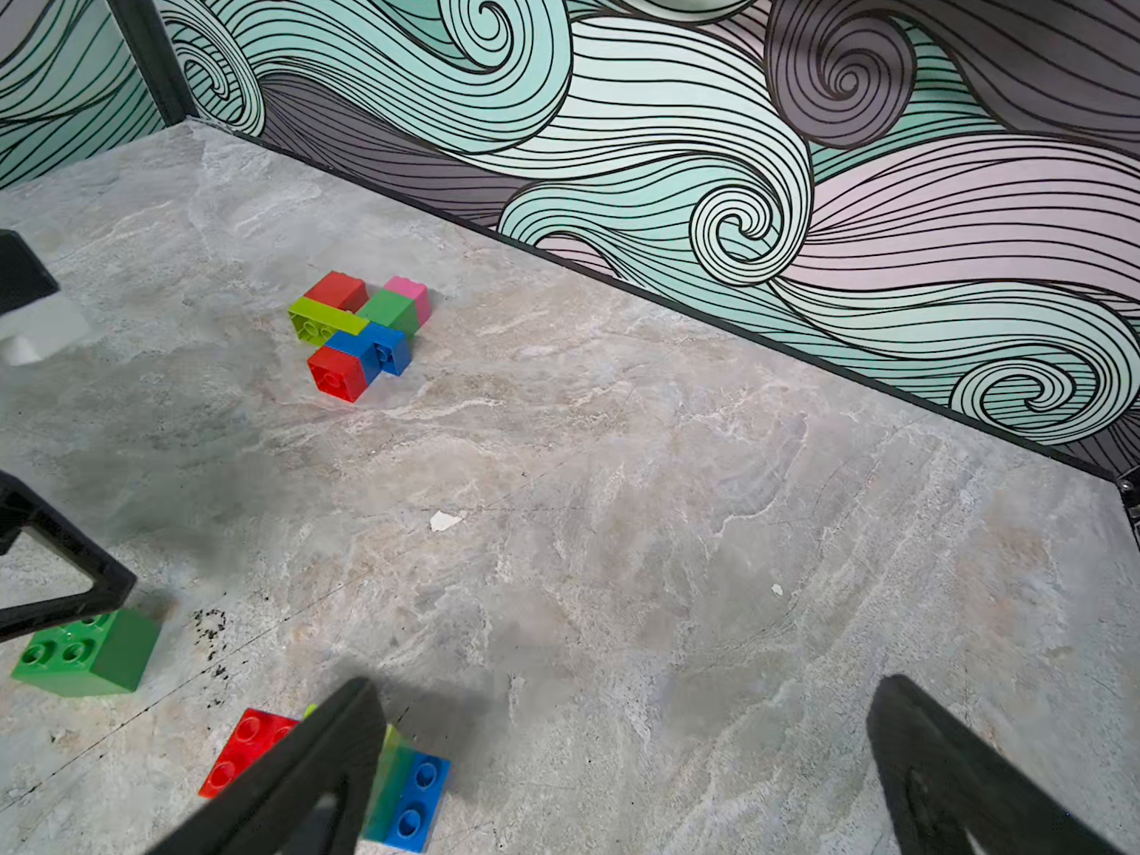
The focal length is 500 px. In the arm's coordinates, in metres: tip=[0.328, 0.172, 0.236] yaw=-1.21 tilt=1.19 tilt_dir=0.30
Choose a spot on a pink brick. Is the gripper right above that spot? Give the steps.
Pink brick: at (402, 285)
Where the gripper would land: (541, 824)
Gap right in the image ~ -0.171 m
Gap up in the image ~ 0.364 m
Image right, in the arm's axes = (cos(yaw), sin(yaw)) = (cos(-1.21), sin(-1.21)) = (0.353, -0.936)
Image up, in the arm's axes = (-sin(yaw), cos(yaw)) = (0.936, 0.353)
Move = gap right * image right + gap up * image up = -0.171 * (0.353, -0.936) + 0.364 * (0.936, 0.353) = (0.280, 0.289) m
New position = tip + move = (0.328, 0.172) + (0.280, 0.289) = (0.608, 0.461) m
Length of the move = sqrt(0.280**2 + 0.289**2) = 0.402 m
Lined up (within 0.02 m)? 0.402 >= 0.02, so no
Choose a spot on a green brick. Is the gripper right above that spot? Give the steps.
Green brick: at (86, 657)
Where the gripper would land: (541, 824)
Gap right in the image ~ -0.233 m
Gap up in the image ~ 0.053 m
Image right, in the arm's axes = (cos(yaw), sin(yaw)) = (cos(-1.21), sin(-1.21)) = (0.353, -0.936)
Image up, in the arm's axes = (-sin(yaw), cos(yaw)) = (0.936, 0.353)
Move = gap right * image right + gap up * image up = -0.233 * (0.353, -0.936) + 0.053 * (0.936, 0.353) = (-0.033, 0.237) m
New position = tip + move = (0.328, 0.172) + (-0.033, 0.237) = (0.295, 0.409) m
Length of the move = sqrt((-0.033)**2 + 0.237**2) = 0.239 m
Lined up (within 0.02 m)? 0.239 >= 0.02, so no
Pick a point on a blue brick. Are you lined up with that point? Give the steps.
Blue brick: at (391, 343)
Where the gripper would land: (541, 824)
Gap right in the image ~ -0.159 m
Gap up in the image ~ 0.292 m
Image right, in the arm's axes = (cos(yaw), sin(yaw)) = (cos(-1.21), sin(-1.21)) = (0.353, -0.936)
Image up, in the arm's axes = (-sin(yaw), cos(yaw)) = (0.936, 0.353)
Move = gap right * image right + gap up * image up = -0.159 * (0.353, -0.936) + 0.292 * (0.936, 0.353) = (0.217, 0.252) m
New position = tip + move = (0.328, 0.172) + (0.217, 0.252) = (0.545, 0.424) m
Length of the move = sqrt(0.217**2 + 0.252**2) = 0.333 m
Lined up (within 0.02 m)? 0.333 >= 0.02, so no
